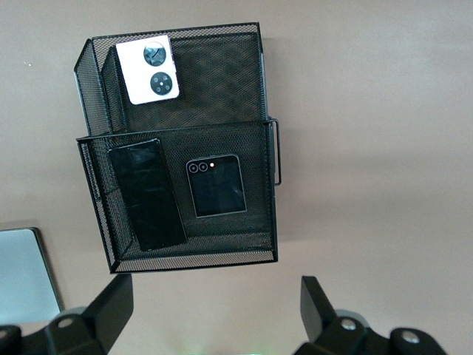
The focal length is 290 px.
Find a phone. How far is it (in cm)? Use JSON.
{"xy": [138, 163], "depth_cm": 38.8}
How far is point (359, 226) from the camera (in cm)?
55.7
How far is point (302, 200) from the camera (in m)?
0.543
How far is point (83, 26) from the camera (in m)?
0.465
